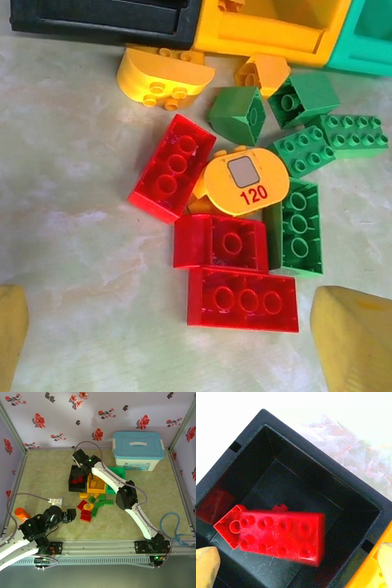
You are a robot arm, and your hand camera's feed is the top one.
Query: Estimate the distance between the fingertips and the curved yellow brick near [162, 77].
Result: 6.7 inches
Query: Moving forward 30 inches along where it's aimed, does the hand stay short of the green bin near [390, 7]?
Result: No
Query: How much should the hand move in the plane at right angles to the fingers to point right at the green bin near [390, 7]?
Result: 8.7 inches to the right, 1.3 inches up
